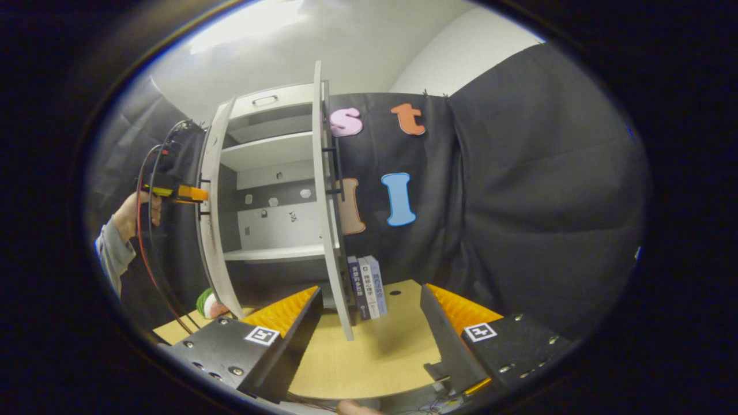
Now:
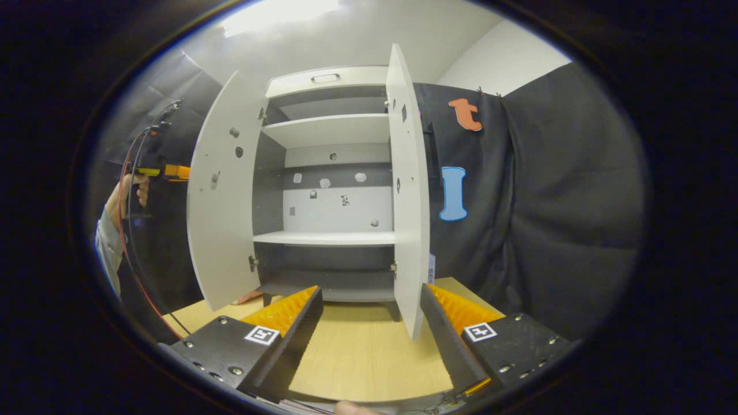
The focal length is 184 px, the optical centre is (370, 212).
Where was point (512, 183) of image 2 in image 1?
[461, 182]
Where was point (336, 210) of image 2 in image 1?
[286, 227]
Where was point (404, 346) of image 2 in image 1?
[357, 348]
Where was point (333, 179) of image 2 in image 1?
[280, 197]
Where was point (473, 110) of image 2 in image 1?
[416, 114]
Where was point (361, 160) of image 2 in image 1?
[305, 177]
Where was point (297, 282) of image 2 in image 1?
[261, 296]
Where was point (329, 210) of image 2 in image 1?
[280, 227]
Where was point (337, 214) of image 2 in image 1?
[287, 230]
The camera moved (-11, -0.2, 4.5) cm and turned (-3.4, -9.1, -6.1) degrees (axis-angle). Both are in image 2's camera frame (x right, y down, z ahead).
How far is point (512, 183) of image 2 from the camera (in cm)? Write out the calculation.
Same point in image 1: (461, 182)
Lens distortion: too large to triangulate
Depth ≈ 78.3 cm
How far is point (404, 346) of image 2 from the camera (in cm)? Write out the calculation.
Same point in image 1: (357, 348)
Lens distortion: too large to triangulate
Depth ≈ 38.9 cm
